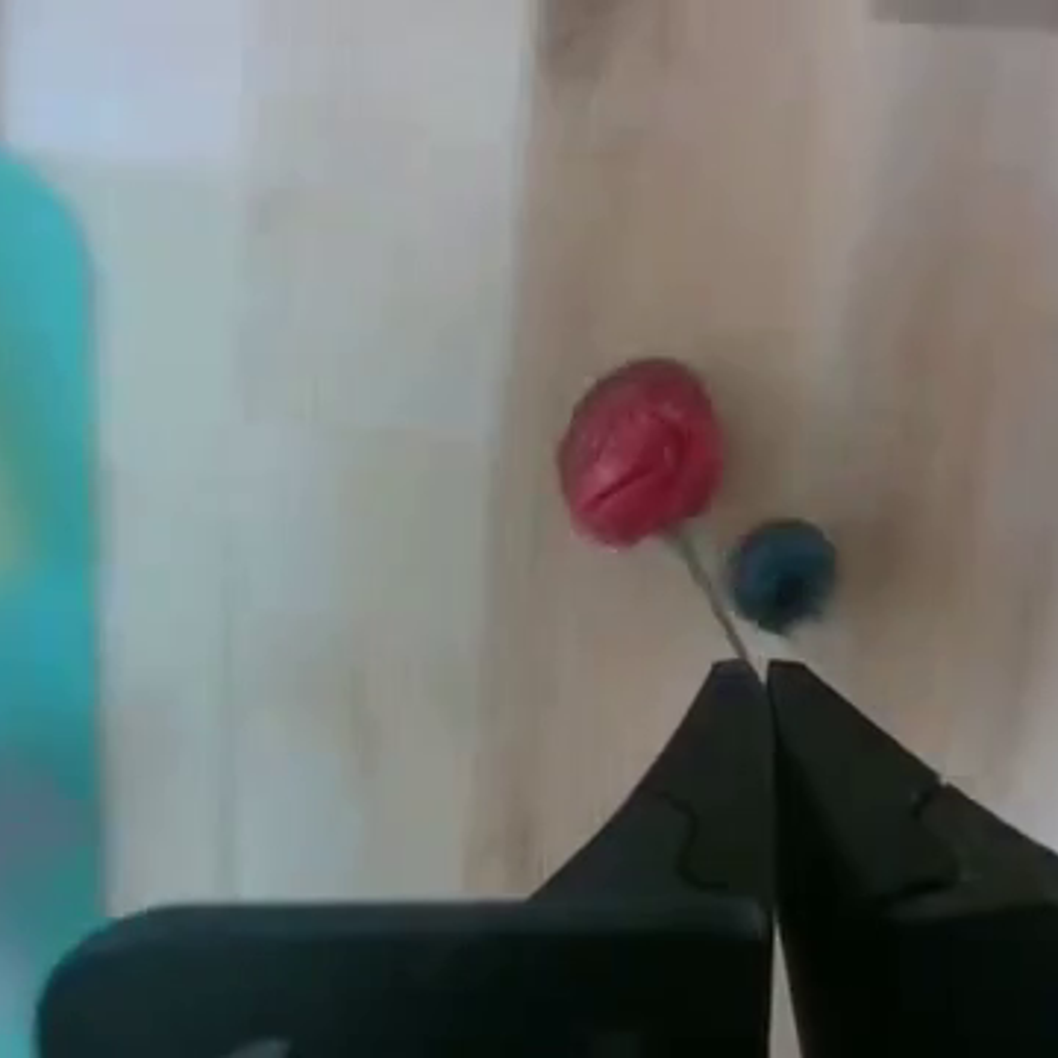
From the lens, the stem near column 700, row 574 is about 5.2 inches away.
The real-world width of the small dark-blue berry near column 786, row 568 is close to 0.6 inches.
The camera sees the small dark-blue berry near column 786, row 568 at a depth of 4.9 inches.
